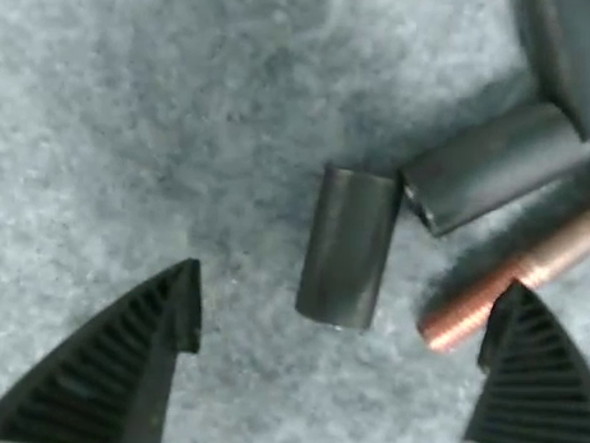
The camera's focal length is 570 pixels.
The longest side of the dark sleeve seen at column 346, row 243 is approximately 33 millimetres.
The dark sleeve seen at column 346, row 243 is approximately 17 millimetres in width.
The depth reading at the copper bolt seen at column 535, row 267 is 124 millimetres.
